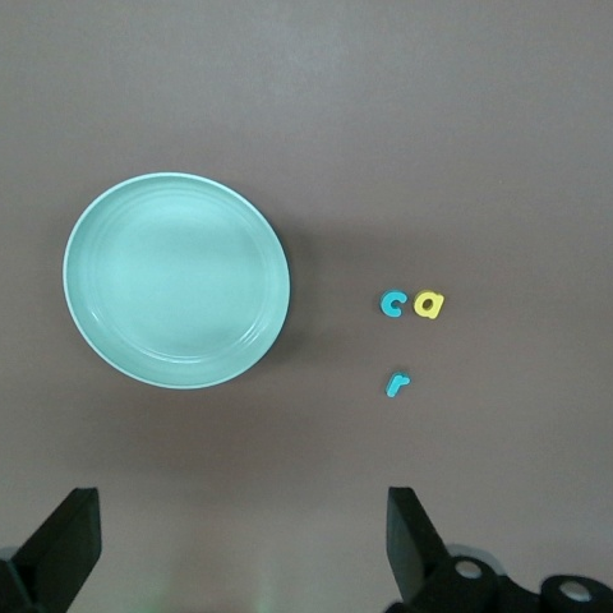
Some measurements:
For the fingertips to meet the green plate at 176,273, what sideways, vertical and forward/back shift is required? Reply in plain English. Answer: The fingertips will meet the green plate at 176,273 after a gripper-frame move of 8.0 cm to the left, 7.2 cm up and 29.4 cm forward.
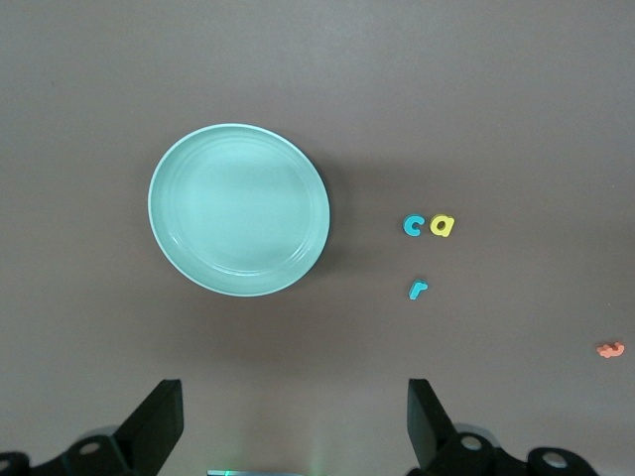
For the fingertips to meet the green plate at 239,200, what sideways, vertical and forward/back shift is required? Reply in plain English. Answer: The fingertips will meet the green plate at 239,200 after a gripper-frame move of 8.2 cm to the left, 8.5 cm up and 27.9 cm forward.
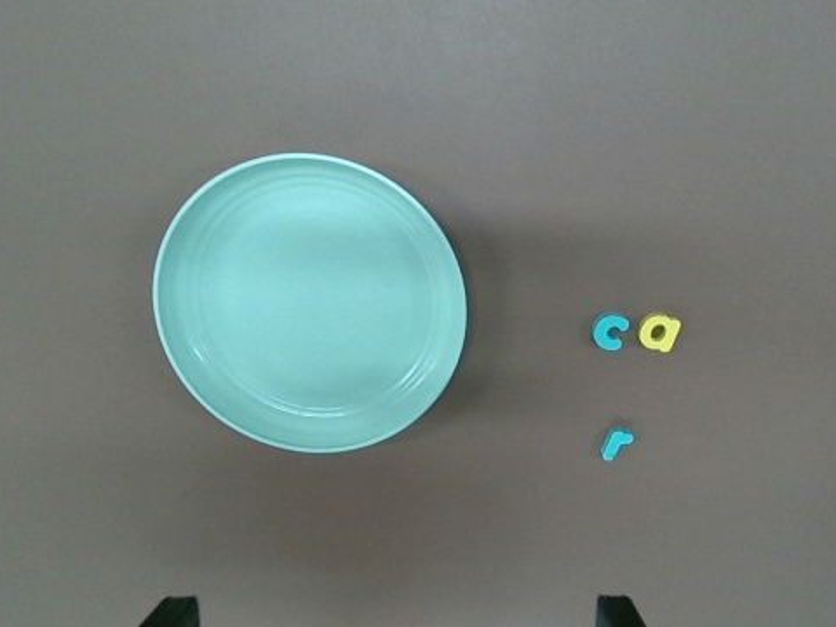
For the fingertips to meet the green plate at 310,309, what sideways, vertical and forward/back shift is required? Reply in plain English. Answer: The fingertips will meet the green plate at 310,309 after a gripper-frame move of 7.7 cm to the left, 6.8 cm up and 29.0 cm forward.
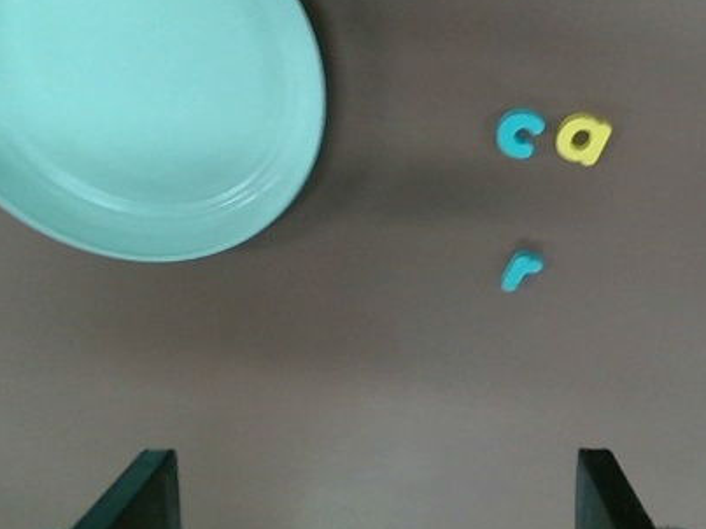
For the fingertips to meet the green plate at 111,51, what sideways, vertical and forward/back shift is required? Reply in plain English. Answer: The fingertips will meet the green plate at 111,51 after a gripper-frame move of 14.4 cm to the left, 12.4 cm up and 18.1 cm forward.
